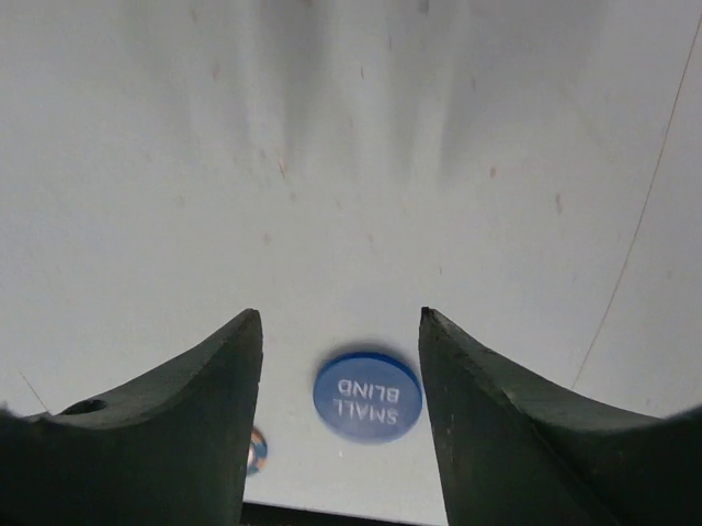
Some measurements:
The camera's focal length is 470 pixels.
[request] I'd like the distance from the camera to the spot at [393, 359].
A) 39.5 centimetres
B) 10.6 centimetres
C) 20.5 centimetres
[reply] C
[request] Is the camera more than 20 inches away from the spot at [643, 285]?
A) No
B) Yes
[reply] A
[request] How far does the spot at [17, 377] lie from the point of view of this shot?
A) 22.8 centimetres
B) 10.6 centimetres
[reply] A
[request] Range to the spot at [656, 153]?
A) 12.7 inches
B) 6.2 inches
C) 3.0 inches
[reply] B
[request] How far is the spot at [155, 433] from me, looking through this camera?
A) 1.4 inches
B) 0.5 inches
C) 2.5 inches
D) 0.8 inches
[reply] C
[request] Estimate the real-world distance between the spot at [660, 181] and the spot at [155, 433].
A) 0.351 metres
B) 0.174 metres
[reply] B
